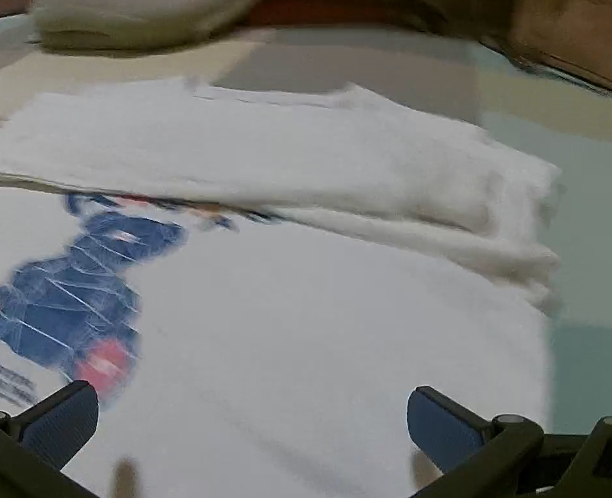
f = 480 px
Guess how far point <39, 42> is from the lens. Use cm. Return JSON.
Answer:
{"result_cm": 57.1}
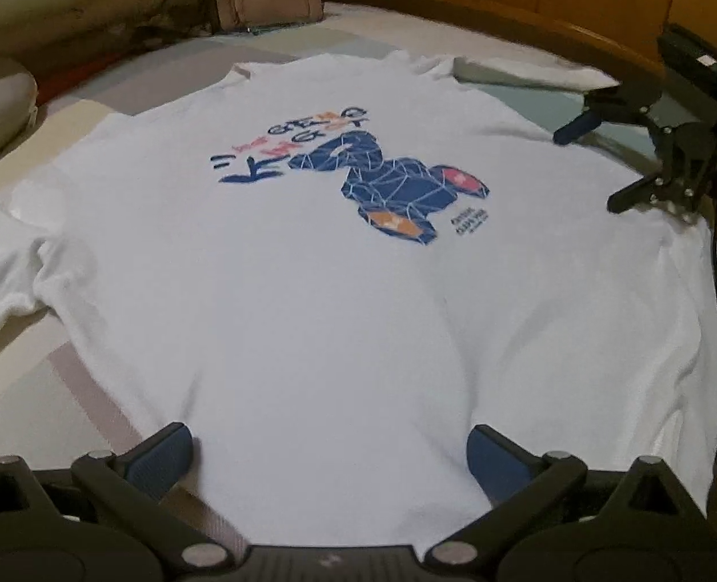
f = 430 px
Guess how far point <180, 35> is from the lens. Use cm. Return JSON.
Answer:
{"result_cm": 59.8}
